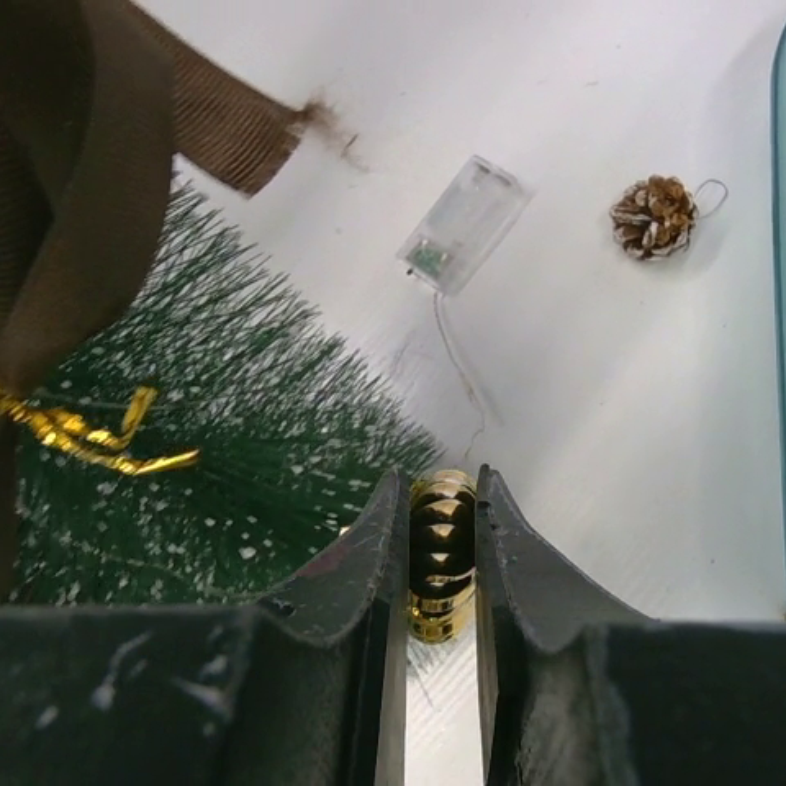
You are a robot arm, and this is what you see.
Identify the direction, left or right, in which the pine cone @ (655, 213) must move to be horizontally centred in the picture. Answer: Left
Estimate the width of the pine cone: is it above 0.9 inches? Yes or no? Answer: Yes
